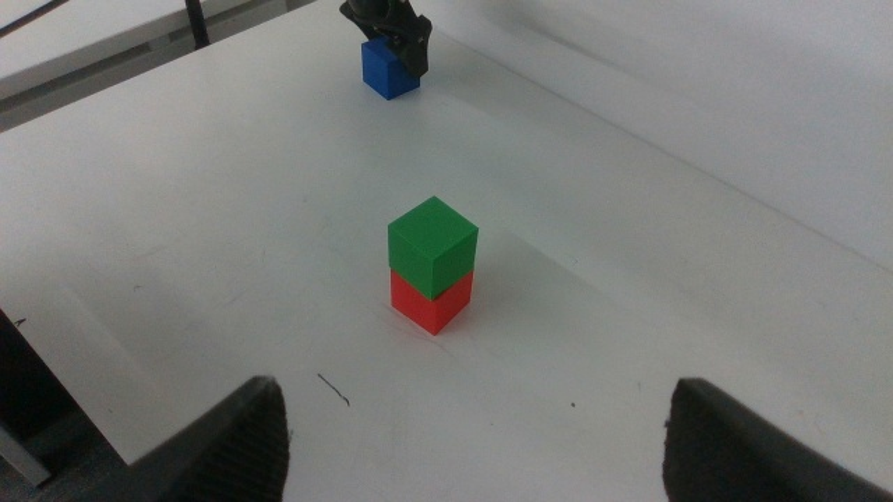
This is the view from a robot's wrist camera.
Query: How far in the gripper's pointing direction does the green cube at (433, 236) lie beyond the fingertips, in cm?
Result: 35.3 centimetres
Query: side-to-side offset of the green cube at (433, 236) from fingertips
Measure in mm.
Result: 18 millimetres left
